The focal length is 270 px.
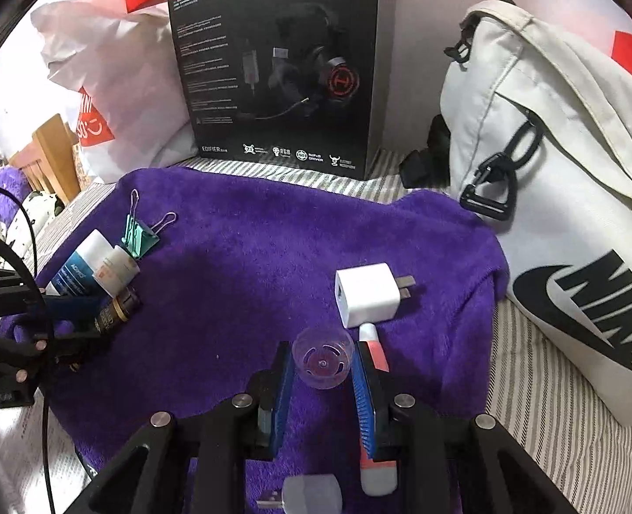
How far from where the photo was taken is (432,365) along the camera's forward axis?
0.420 ft

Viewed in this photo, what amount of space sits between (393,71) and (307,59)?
4.21 inches

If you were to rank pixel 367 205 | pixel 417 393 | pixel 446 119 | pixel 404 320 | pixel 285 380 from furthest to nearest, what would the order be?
pixel 446 119 → pixel 367 205 → pixel 404 320 → pixel 417 393 → pixel 285 380

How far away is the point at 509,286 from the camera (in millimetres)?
140

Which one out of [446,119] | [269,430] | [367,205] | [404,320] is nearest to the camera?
[269,430]

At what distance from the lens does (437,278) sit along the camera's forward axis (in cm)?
15.3

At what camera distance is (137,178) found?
0.227 m

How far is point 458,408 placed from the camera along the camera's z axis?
0.308 ft

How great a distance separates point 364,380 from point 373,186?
20.3 centimetres

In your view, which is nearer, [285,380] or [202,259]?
[285,380]

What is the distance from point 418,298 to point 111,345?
0.690 ft

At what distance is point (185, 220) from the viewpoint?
0.711 feet

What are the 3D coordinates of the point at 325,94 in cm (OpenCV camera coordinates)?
(0.7, -14.1, 20.2)

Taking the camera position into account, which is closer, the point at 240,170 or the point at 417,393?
the point at 417,393

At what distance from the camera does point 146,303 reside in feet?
0.533

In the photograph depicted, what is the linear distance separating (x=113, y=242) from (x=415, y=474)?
0.908ft

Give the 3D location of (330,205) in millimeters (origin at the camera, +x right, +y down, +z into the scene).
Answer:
(10, -34, 177)

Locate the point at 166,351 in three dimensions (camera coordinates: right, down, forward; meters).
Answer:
(-0.092, 0.056, 0.139)

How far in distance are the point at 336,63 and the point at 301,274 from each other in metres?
0.171

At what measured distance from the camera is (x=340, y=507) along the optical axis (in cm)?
7.2

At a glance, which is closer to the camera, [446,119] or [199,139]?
[446,119]

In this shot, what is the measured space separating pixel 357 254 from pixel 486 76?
14.2 cm

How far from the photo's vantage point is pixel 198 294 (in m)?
0.166
